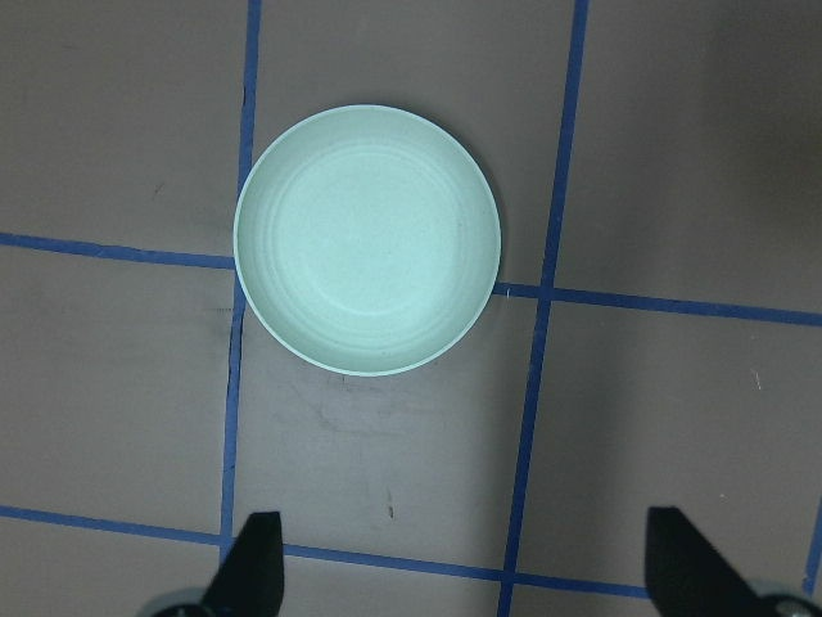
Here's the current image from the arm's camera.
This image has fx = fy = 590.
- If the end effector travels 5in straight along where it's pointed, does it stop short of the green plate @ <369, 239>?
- yes
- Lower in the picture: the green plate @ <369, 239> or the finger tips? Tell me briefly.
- The finger tips are lower in the picture.
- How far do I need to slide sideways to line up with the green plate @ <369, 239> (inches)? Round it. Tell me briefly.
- From here, 2in left.
